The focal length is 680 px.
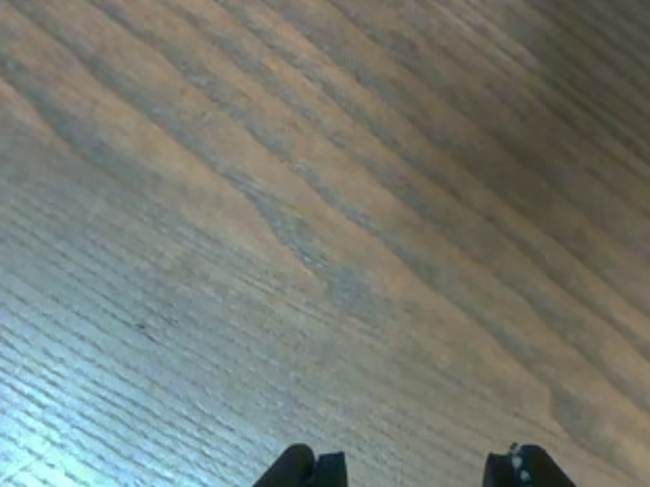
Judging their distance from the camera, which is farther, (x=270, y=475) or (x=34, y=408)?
(x=34, y=408)

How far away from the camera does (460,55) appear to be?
0.681ft

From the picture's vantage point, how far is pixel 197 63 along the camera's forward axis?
0.674 ft

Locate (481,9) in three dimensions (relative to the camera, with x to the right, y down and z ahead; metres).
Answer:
(0.049, -0.073, 0.208)

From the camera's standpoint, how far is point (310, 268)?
0.206 m

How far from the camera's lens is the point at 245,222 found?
8.09 inches

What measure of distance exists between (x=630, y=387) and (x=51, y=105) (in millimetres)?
195

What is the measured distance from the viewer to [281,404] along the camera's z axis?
20.5 cm

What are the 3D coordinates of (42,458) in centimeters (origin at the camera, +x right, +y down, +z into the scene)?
(-7.9, 6.1, 20.4)

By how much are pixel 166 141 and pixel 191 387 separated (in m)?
0.072

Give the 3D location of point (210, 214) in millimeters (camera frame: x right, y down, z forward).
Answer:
(-33, -9, 205)

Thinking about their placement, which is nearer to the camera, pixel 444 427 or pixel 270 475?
pixel 270 475

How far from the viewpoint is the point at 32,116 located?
20.4cm

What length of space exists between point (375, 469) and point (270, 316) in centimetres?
5.6

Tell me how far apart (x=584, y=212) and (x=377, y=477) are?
0.105 m

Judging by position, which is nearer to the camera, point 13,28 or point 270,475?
point 270,475

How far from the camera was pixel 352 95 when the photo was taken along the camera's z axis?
207mm

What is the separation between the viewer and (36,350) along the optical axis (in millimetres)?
204

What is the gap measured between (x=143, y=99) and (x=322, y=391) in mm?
100

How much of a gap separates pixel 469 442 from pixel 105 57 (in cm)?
15.7

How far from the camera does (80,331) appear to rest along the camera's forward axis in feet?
0.670
